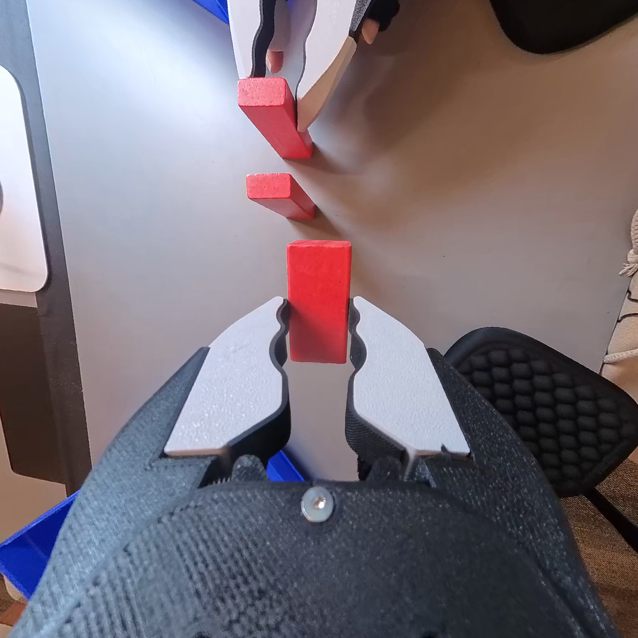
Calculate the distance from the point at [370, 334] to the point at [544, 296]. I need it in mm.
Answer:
235 millimetres
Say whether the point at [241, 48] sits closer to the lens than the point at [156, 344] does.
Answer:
yes
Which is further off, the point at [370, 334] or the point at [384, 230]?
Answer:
the point at [384, 230]
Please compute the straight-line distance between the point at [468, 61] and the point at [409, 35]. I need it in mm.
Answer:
52 millimetres
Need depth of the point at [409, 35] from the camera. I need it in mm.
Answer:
218 millimetres
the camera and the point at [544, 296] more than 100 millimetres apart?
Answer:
yes
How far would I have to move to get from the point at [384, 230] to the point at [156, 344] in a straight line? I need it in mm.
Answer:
282 millimetres
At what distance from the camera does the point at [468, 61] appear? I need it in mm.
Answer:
216 millimetres
